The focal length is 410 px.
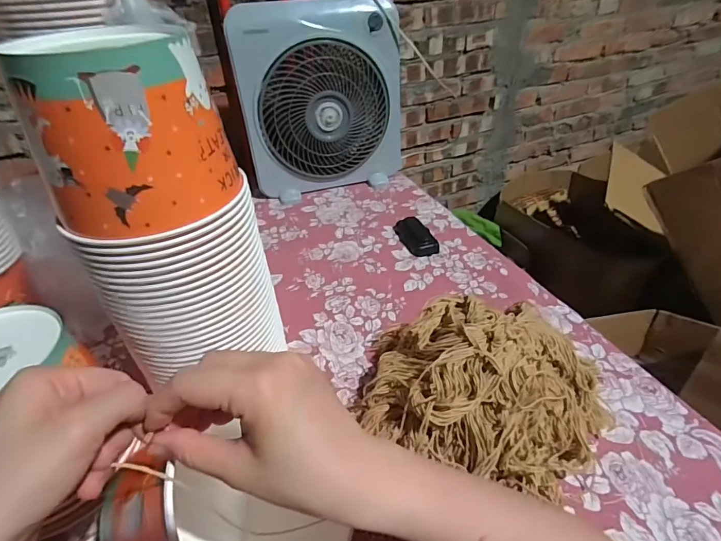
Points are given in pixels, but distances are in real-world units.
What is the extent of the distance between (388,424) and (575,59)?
4.812ft

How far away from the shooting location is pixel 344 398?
0.51 meters

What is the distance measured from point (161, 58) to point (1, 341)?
0.30m

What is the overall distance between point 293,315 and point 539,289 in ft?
1.26

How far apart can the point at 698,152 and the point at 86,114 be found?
1.35 metres

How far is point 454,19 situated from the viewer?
43.32 inches

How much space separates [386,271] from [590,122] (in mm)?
1290

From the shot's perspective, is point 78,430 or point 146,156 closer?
point 78,430

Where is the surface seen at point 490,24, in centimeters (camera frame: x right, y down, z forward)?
(37.0, -69.7, 115.4)

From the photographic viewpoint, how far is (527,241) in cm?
124.4

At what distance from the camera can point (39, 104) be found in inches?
11.22

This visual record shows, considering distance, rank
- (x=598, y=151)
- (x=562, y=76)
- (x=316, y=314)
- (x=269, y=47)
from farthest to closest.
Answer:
(x=598, y=151), (x=562, y=76), (x=269, y=47), (x=316, y=314)

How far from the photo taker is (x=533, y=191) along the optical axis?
1.54 meters

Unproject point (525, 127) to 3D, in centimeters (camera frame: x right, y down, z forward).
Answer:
(57.9, -50.1, 142.4)

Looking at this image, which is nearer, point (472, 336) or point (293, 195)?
point (472, 336)

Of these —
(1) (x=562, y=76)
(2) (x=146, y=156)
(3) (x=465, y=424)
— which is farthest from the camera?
(1) (x=562, y=76)

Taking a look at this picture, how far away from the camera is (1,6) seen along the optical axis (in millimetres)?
451

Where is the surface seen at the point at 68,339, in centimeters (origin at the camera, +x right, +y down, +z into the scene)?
(-27.3, 6.5, 39.6)

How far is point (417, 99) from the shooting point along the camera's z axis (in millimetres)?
1181

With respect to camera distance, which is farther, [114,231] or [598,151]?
[598,151]

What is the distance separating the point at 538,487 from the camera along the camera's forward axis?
395 mm

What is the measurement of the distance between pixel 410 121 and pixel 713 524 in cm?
108.1

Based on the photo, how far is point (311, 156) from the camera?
0.87 m
